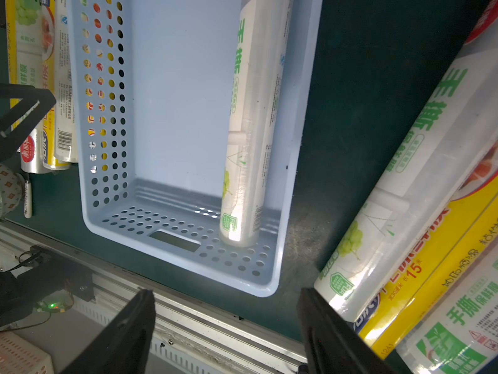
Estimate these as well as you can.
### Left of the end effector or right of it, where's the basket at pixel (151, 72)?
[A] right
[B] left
[B]

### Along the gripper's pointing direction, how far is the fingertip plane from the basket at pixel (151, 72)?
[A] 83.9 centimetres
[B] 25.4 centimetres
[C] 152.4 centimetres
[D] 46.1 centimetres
[B]

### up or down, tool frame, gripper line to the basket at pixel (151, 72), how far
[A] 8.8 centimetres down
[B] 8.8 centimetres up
[B]

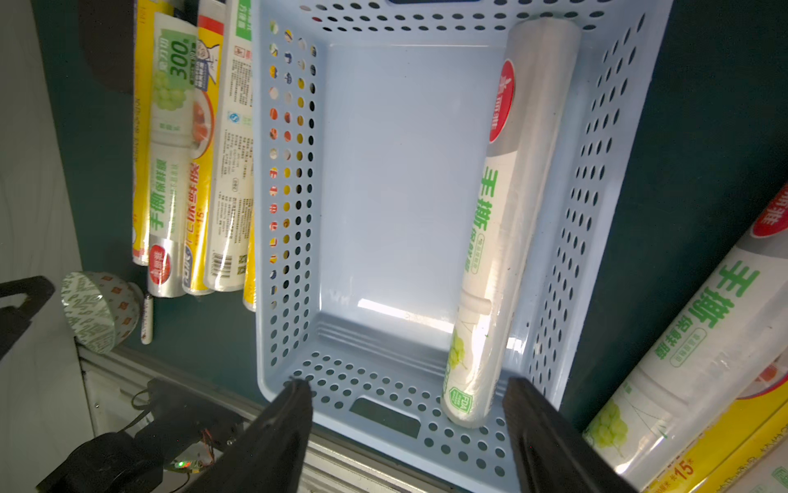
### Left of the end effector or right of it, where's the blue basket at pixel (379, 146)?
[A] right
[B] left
[B]

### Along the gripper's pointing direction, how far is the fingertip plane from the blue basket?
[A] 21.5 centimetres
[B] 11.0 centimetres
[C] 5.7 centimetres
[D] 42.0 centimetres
[A]

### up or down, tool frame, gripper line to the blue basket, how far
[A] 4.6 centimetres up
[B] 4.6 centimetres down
[A]

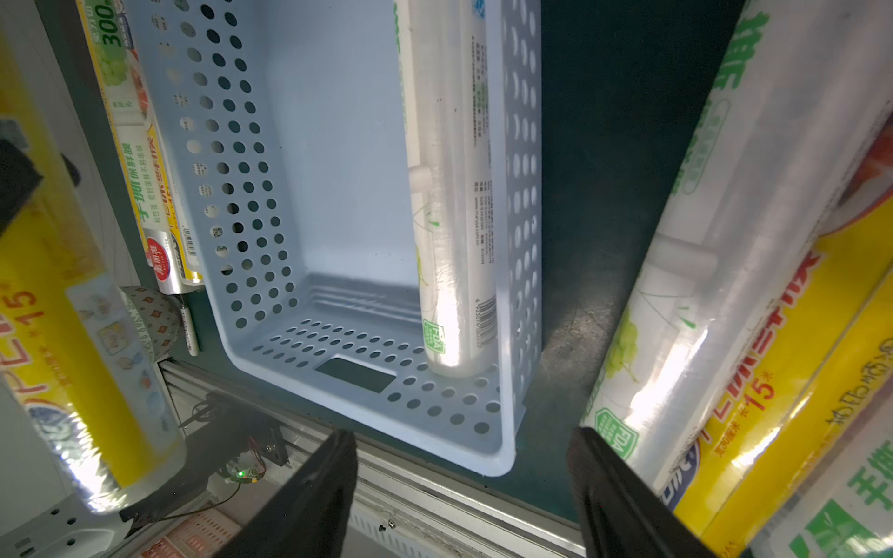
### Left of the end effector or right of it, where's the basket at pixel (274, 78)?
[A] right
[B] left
[B]

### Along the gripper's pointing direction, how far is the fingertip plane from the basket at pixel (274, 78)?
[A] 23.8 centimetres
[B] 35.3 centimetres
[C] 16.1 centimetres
[A]

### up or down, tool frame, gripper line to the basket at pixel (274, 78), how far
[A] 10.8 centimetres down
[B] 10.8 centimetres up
[B]

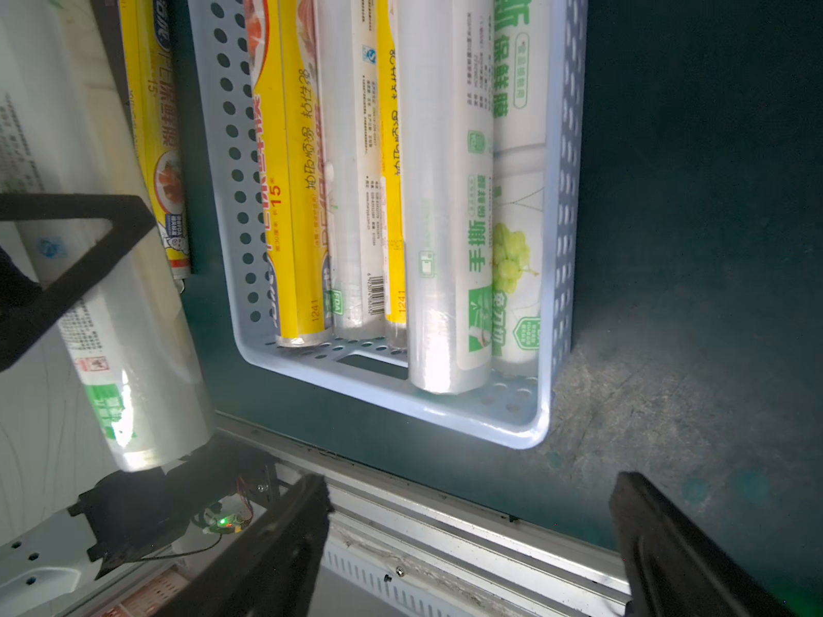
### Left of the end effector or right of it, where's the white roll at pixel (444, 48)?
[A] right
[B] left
[B]

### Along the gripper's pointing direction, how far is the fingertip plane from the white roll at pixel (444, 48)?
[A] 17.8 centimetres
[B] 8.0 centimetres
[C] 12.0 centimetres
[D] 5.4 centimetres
[C]

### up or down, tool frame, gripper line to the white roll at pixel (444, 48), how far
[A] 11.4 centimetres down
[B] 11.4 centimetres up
[B]

